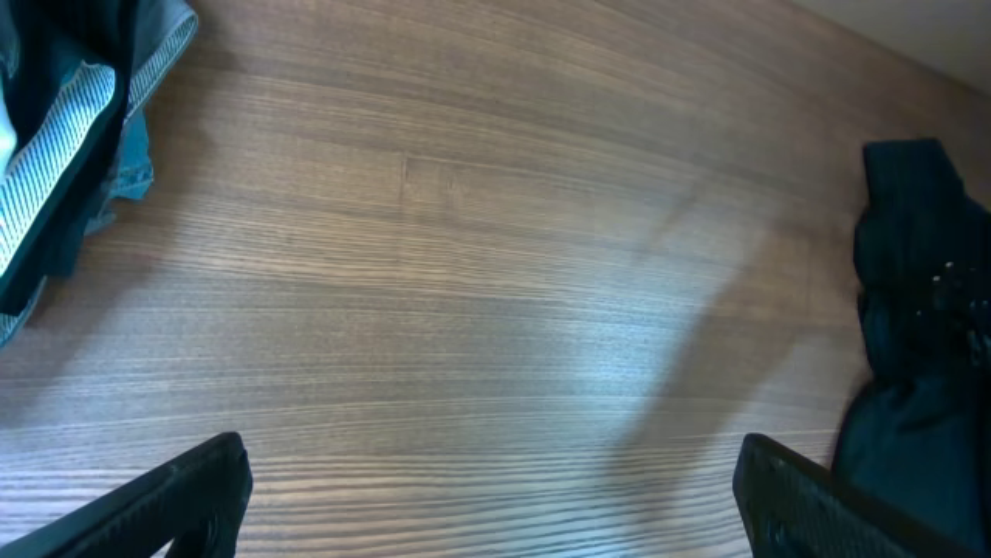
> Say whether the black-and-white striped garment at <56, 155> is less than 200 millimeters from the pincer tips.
no
